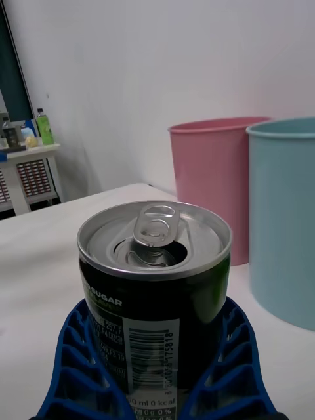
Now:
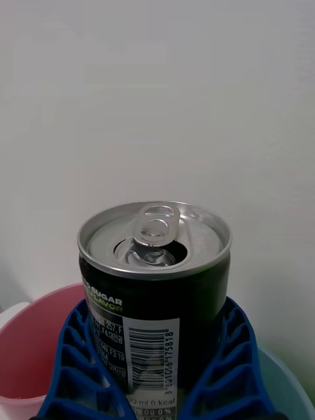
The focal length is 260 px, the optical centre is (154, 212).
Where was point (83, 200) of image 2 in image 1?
[243, 45]
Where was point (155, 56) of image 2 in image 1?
out of view
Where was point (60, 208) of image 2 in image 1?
[214, 63]
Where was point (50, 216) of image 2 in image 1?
[200, 76]
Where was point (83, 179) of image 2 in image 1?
[250, 22]
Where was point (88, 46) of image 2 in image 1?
out of view
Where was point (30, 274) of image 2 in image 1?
[157, 149]
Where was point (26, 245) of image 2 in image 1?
[163, 118]
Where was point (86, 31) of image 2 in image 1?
out of view
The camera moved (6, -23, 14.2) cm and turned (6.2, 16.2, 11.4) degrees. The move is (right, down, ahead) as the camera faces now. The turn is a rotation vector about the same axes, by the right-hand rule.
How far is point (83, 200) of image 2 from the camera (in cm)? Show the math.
Same point in image 1: (243, 45)
Lens distortion: small
With the camera's turn undone = (243, 45) rotated by (-6.2, -16.2, -11.4) degrees = (135, 81)
Parallax in y = 81 − 200 = -119 px
Pixels from centre = 81 − 212 = -131 px
Depth = (focal length × move down − pixels from centre × move ahead) / parallax = (260 × (-23) − (-131) × 14.2) / (-119) = (-5980 − (-1860.2)) / (-119) = -4119.8 / (-119) = 34.6 cm
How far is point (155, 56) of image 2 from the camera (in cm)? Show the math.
Same point in image 1: out of view, so can't triangulate
Estimated depth ≈ 20.0 cm
